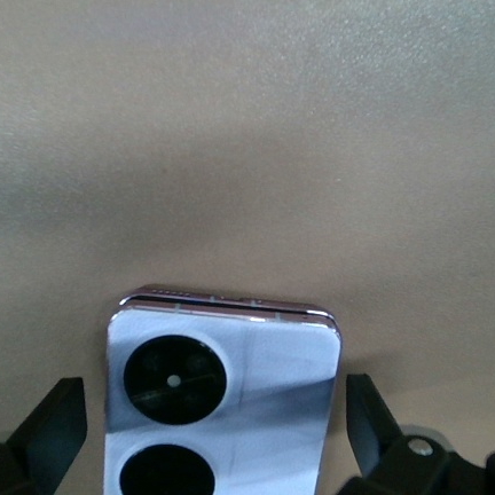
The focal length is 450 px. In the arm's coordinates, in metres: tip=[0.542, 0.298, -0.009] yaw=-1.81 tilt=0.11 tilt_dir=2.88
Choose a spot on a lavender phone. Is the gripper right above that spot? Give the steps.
Lavender phone: pixel (225, 398)
Going straight down, the gripper lands at: (216, 383)
Offset right in the image ≈ 0.004 m
Offset up in the image ≈ 0.008 m, after correcting for the viewing angle (in raw pixels, the point is below the landing spot)
Image right, in the arm's axes = (cos(yaw), sin(yaw)) = (cos(-1.81), sin(-1.81)) = (-0.237, -0.972)
Image up, in the arm's axes = (-sin(yaw), cos(yaw)) = (0.972, -0.237)
Move = offset right * image right + offset up * image up = 0.004 * (-0.237, -0.972) + 0.008 * (0.972, -0.237) = (0.007, -0.006) m
Target = tip + move = (0.542, 0.298) + (0.007, -0.006) = (0.549, 0.292) m
Distance to move = sqrt(0.007^2 + (-0.006)^2) = 0.009 m
Lined up (within 0.02 m)? 0.009 < 0.02, so yes
